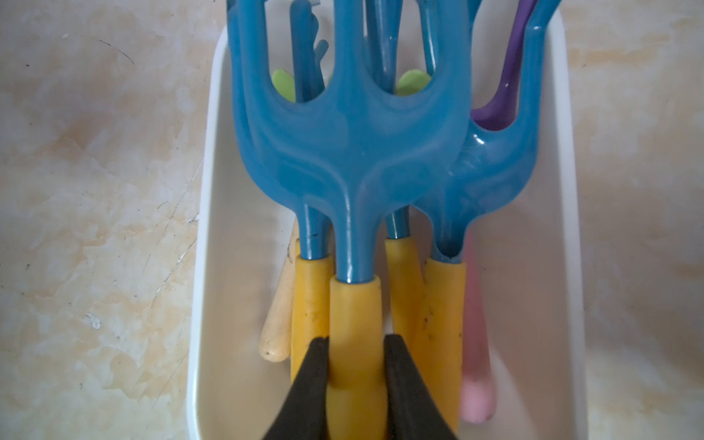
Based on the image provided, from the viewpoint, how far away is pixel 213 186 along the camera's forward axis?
0.12 m

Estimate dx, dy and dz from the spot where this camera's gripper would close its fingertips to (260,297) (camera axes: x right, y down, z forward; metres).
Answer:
(-0.061, -0.002, 0.063)

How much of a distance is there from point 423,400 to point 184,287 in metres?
0.20

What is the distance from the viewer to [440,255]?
0.339 feet

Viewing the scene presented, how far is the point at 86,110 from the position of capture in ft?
0.72

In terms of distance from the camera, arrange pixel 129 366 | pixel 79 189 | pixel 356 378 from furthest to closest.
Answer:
pixel 79 189, pixel 129 366, pixel 356 378

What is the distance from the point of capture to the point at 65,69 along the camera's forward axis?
229 mm

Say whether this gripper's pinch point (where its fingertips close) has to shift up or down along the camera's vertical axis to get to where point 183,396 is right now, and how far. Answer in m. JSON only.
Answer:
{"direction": "down", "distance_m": 0.074}

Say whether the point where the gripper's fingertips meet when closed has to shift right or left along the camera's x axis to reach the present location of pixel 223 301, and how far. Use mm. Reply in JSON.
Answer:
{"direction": "left", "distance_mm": 70}

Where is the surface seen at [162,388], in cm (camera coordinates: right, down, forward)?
(-14.4, 12.1, 18.5)

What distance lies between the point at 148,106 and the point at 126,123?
25 mm

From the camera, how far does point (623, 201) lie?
0.15m

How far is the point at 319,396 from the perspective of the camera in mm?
67

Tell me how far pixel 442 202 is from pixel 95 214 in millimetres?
278

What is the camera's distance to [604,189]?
15.5 centimetres

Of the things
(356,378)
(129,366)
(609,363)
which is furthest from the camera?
(129,366)

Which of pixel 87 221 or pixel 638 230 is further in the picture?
pixel 87 221

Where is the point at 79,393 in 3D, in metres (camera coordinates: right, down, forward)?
(-0.217, 0.130, 0.194)

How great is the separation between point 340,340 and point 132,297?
21.4 centimetres

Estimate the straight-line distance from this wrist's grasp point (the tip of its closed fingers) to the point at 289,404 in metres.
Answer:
0.04

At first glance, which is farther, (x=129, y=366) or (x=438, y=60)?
(x=129, y=366)

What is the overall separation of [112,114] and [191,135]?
0.271 feet

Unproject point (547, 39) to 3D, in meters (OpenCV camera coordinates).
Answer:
(0.081, -0.069, 0.102)

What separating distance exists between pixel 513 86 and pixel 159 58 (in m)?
0.27

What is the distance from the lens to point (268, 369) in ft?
0.50

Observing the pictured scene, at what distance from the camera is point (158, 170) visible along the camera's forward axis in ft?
0.67

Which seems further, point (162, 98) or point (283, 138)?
point (162, 98)
